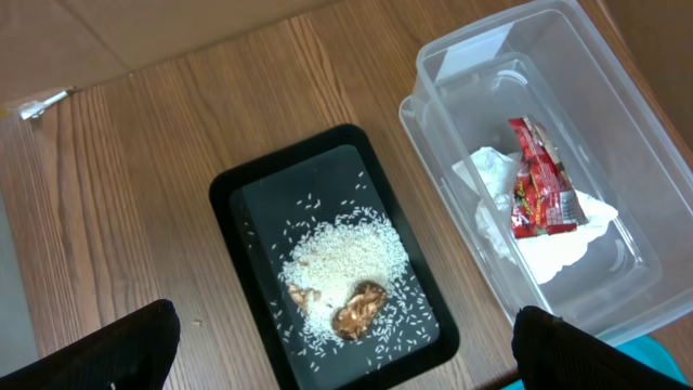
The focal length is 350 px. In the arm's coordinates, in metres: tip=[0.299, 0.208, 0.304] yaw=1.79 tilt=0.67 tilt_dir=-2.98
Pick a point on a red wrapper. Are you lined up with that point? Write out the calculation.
Red wrapper: pixel (547, 212)
Going straight down, the gripper lands at: (333, 285)
Offset right in the picture ≈ 0.216 m
Offset up in the picture ≈ 0.074 m
Picture right, in the arm's axes = (cos(yaw), sin(yaw)) = (cos(1.79), sin(1.79)) = (-0.217, 0.976)
Picture up, in the arm's axes = (-sin(yaw), cos(yaw)) = (-0.976, -0.217)
Move = offset right × picture right + offset up × picture up = 0.216 × (-0.217, 0.976) + 0.074 × (-0.976, -0.217) = (-0.119, 0.195) m
Goal = tip + move = (0.299, 0.208) + (-0.119, 0.195) = (0.180, 0.403) m
Distance to move = √((-0.119)² + 0.195²) = 0.228 m
Lined up (within 0.02 m)? 0.228 ≥ 0.02, so no
